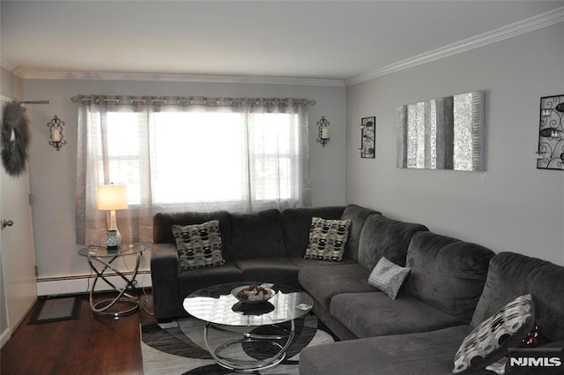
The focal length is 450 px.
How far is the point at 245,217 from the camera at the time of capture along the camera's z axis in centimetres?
505

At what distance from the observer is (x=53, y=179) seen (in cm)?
497

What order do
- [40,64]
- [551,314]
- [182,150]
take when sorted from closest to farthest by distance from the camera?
[551,314] < [40,64] < [182,150]

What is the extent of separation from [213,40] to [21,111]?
82.0 inches

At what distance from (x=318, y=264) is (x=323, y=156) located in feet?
5.55

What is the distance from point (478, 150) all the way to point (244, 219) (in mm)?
2540

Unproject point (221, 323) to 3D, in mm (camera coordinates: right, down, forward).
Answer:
(-416, 935, 3127)

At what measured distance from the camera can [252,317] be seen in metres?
3.23

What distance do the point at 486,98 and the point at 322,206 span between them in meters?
2.52

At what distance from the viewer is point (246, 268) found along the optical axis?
14.6 ft

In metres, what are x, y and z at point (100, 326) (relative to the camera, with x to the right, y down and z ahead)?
(-1.68, 1.28, 4.20)

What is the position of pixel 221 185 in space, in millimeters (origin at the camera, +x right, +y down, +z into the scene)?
(-719, -21, 5406)

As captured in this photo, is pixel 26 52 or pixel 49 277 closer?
pixel 26 52

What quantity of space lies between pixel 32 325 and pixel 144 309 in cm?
101

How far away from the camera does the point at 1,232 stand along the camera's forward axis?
378cm

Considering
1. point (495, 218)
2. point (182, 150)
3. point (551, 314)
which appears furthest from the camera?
point (182, 150)

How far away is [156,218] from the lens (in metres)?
4.84

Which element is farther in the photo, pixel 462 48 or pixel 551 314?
pixel 462 48

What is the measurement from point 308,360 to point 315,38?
2.28m

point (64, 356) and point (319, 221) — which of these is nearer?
point (64, 356)

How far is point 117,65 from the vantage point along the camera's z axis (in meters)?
4.52

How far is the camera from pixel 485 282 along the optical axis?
2.99 meters

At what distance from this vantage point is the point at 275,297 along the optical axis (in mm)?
3627
